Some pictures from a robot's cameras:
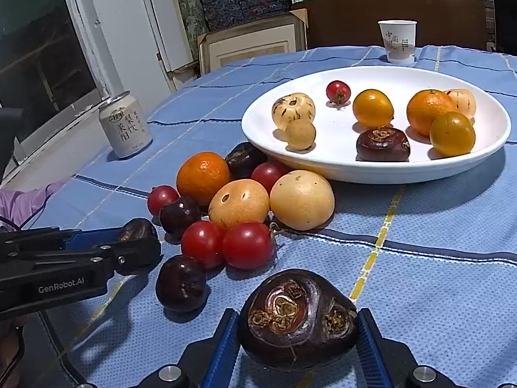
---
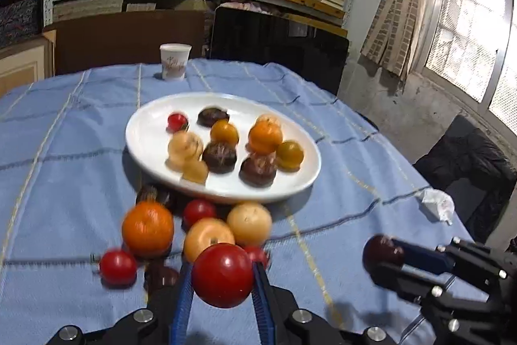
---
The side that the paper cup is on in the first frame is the right.
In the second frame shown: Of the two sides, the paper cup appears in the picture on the left.
